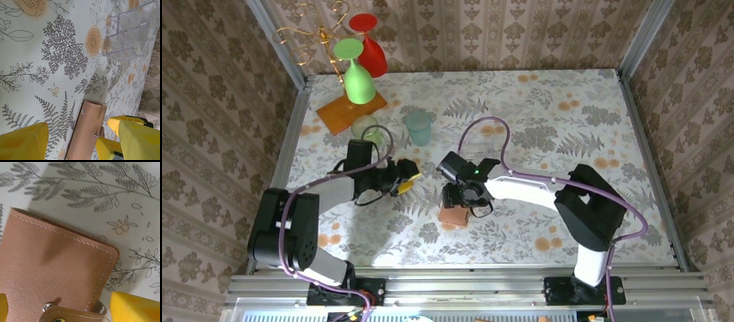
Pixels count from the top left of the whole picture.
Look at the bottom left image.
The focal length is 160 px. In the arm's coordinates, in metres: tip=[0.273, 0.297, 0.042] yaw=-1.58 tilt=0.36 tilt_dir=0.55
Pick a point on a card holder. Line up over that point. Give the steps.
Card holder: pixel (52, 265)
Where the gripper would land: (61, 295)
Offset right in the picture ≈ -0.005 m
Offset up in the picture ≈ 0.019 m
Picture right, in the arm's axes = (cos(yaw), sin(yaw)) = (cos(-1.58), sin(-1.58)) = (-0.009, -1.000)
Picture up, in the arm's axes = (-sin(yaw), cos(yaw)) = (1.000, -0.009)
Move = offset right * picture right + offset up * picture up = -0.005 * (-0.009, -1.000) + 0.019 * (1.000, -0.009) = (0.019, 0.005) m
Goal = tip + move = (0.273, 0.297) + (0.019, 0.005) = (0.292, 0.302) m
Distance to move = sqrt(0.019^2 + 0.005^2) = 0.01965 m
Already lined up (within 0.02 m)? 0.01965 < 0.02, so yes
